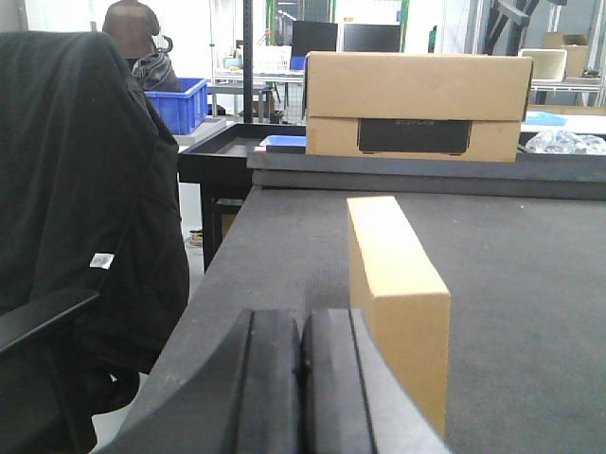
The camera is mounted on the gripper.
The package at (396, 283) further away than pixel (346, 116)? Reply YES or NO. NO.
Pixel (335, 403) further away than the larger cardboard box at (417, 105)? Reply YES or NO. NO.
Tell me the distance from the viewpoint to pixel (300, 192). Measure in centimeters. 105.2cm.
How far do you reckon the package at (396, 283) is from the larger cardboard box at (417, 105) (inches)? 29.3in.
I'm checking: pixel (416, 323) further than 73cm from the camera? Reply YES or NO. NO.
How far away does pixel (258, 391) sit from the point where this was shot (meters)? 0.079m.
